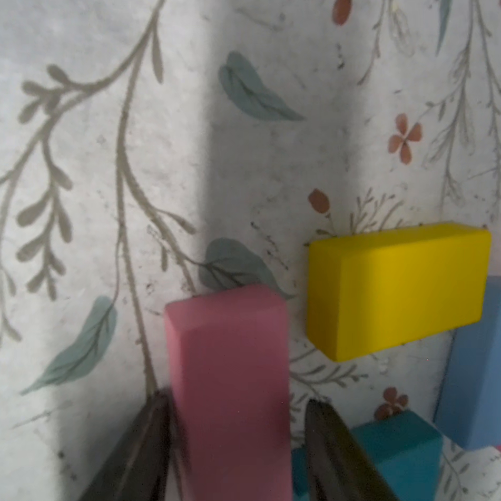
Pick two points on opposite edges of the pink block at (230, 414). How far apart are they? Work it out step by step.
True size ~ 2.9 cm
Opposite edges: (176, 419), (288, 409)
Size in the image = sqrt((288 - 176)**2 + (419 - 409)**2) = 112 px
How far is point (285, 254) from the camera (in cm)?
10.3
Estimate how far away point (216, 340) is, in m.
0.081
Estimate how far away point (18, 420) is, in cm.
8.2
